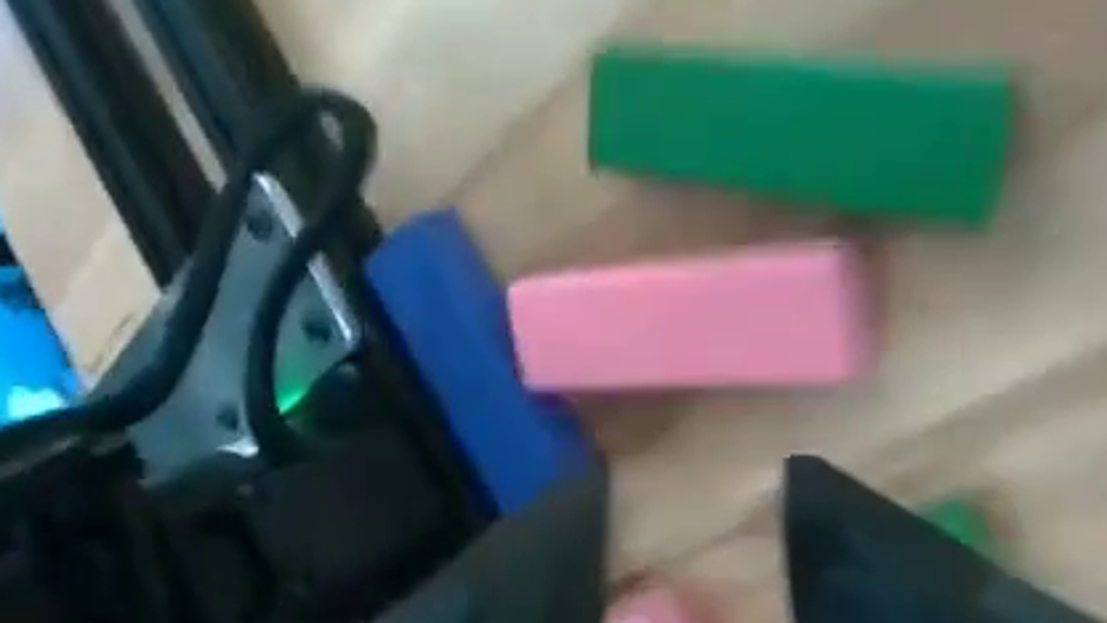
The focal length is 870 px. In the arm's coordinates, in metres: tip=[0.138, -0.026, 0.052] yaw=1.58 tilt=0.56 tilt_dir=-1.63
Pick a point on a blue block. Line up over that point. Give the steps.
Blue block: at (517, 429)
Going straight down, the gripper lands at: (870, 355)
Offset right in the picture ~ -0.080 m
Offset up in the picture ~ -0.030 m
Picture right, in the arm's axes = (cos(yaw), sin(yaw)) = (cos(1.58), sin(1.58)) = (-0.009, 1.000)
Picture up, in the arm's axes = (-sin(yaw), cos(yaw)) = (-1.000, -0.009)
Move = offset right * picture right + offset up * picture up = -0.080 * (-0.009, 1.000) + (-0.030) * (-1.000, -0.009) = (0.031, -0.080) m
New position = tip + move = (0.138, -0.026) + (0.031, -0.080) = (0.169, -0.106) m
Length of the move = sqrt(0.031**2 + (-0.080)**2) = 0.086 m
Lined up already (within 0.02 m)? 0.086 >= 0.02, so no
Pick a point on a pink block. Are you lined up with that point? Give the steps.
Pink block: at (741, 318)
Going straight down, the gripper lands at: (870, 355)
Offset right in the picture ~ -0.026 m
Offset up in the picture ~ 0.004 m
Picture right, in the arm's axes = (cos(yaw), sin(yaw)) = (cos(1.58), sin(1.58)) = (-0.009, 1.000)
Picture up, in the arm's axes = (-sin(yaw), cos(yaw)) = (-1.000, -0.009)
Move = offset right * picture right + offset up * picture up = -0.026 * (-0.009, 1.000) + 0.004 * (-1.000, -0.009) = (-0.004, -0.026) m
New position = tip + move = (0.138, -0.026) + (-0.004, -0.026) = (0.134, -0.052) m
Length of the move = sqrt((-0.004)**2 + (-0.026)**2) = 0.026 m
Lined up (within 0.02 m)? 0.026 >= 0.02, so no
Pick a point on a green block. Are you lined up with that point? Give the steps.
Green block: at (847, 137)
Going straight down, the gripper lands at: (870, 355)
Offset right in the picture ~ -0.007 m
Offset up in the picture ~ 0.041 m
Picture right, in the arm's axes = (cos(yaw), sin(yaw)) = (cos(1.58), sin(1.58)) = (-0.009, 1.000)
Picture up, in the arm's axes = (-sin(yaw), cos(yaw)) = (-1.000, -0.009)
Move = offset right * picture right + offset up * picture up = -0.007 * (-0.009, 1.000) + 0.041 * (-1.000, -0.009) = (-0.041, -0.007) m
New position = tip + move = (0.138, -0.026) + (-0.041, -0.007) = (0.097, -0.033) m
Length of the move = sqrt((-0.041)**2 + (-0.007)**2) = 0.042 m
Lined up (within 0.02 m)? 0.042 >= 0.02, so no
